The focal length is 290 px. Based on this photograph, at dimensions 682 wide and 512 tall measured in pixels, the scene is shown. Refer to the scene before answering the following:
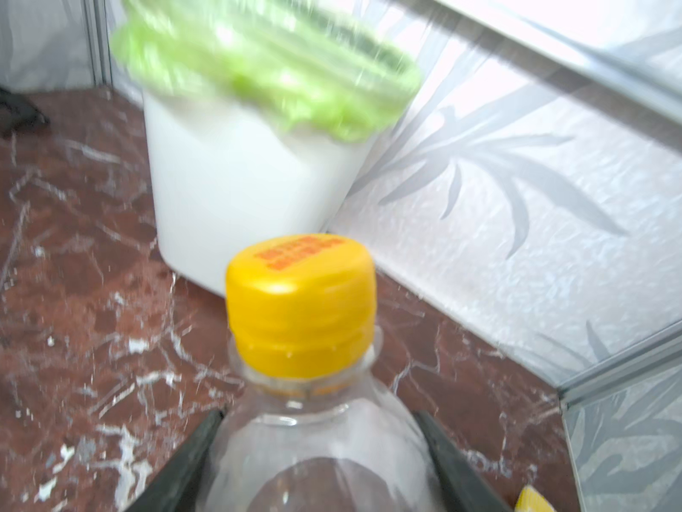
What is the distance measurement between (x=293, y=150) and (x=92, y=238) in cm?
33.1

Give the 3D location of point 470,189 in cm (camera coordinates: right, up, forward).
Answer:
(21.1, 10.3, 50.1)

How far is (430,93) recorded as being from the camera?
46.0cm

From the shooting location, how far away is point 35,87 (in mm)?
562

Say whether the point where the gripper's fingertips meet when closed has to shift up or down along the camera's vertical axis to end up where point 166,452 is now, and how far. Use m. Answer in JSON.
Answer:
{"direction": "down", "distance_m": 0.119}

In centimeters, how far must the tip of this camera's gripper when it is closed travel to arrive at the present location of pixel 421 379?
38.3

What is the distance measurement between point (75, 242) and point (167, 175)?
203 millimetres

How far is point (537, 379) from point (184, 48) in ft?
2.166

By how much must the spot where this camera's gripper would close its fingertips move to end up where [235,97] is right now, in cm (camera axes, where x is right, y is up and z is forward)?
(-6.4, 15.6, 10.3)

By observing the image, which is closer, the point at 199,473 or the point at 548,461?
the point at 199,473

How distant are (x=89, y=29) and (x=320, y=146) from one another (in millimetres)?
762

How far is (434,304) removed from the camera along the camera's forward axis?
1.873 ft

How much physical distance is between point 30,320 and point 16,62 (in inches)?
23.34

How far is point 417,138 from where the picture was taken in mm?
495

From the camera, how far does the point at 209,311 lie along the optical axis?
362mm

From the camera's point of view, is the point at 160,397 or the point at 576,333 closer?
the point at 160,397

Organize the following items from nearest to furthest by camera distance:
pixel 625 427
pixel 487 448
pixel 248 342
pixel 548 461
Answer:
pixel 248 342
pixel 487 448
pixel 548 461
pixel 625 427

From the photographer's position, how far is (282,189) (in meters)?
0.251

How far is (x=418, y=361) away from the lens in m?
0.455

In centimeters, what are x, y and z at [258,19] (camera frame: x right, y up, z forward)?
(-4.9, 13.0, 16.6)

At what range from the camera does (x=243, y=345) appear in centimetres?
6.7

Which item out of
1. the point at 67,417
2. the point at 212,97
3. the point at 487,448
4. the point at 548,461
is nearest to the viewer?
the point at 212,97

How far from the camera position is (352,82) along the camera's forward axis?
18.6 cm

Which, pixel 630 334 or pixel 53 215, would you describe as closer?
pixel 53 215

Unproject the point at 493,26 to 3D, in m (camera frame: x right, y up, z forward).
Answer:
(0.183, 0.262, 0.373)

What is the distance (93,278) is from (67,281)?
0.025 metres

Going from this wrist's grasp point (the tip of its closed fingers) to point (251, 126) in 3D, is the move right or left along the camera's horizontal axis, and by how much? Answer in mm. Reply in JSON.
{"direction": "left", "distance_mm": 59}
